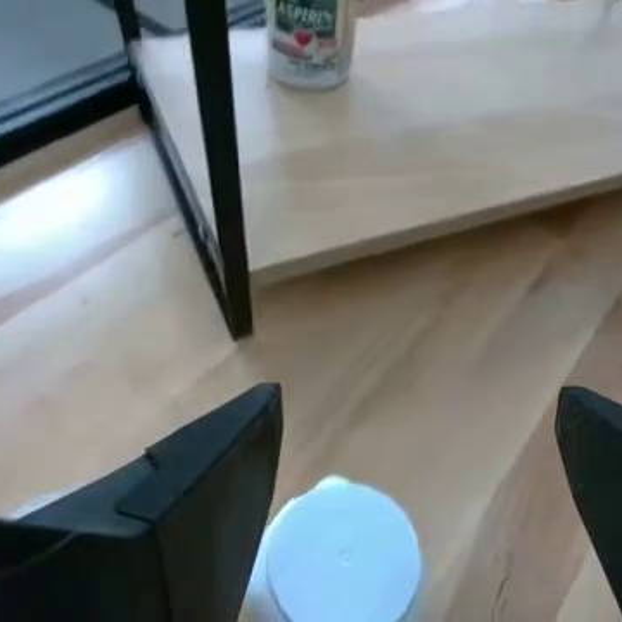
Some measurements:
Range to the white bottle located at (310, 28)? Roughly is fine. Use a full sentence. The z-distance from the camera to the white bottle located at (310, 28) is 12 inches.
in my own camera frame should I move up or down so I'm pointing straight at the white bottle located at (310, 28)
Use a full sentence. Aiming the end effector at the white bottle located at (310, 28) requires, in the camera image, a move up.
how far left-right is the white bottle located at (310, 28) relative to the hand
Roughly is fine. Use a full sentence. Centering the tool tip on the white bottle located at (310, 28) calls for a sideways translation of 2 inches left.
